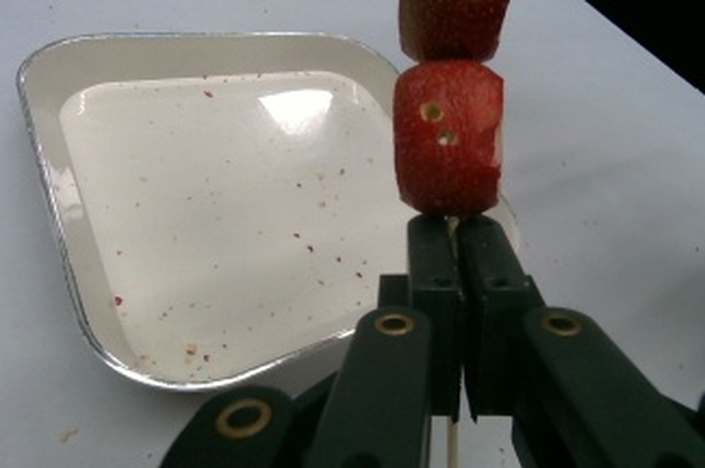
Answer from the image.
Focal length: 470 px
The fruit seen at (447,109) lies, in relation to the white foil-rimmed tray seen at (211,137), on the right side of it in the image.
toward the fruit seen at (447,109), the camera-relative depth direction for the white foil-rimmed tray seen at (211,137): closer
